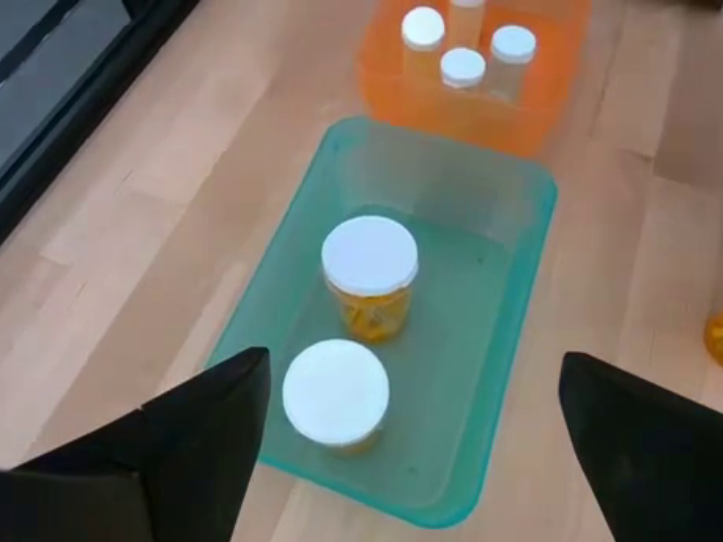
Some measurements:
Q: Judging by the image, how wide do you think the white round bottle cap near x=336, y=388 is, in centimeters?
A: approximately 4.5 centimeters
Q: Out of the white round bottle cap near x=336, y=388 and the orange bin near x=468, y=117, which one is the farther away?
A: the orange bin
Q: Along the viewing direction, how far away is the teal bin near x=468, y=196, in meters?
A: approximately 0.303 meters
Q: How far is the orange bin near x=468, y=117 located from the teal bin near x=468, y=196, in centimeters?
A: approximately 4.7 centimeters
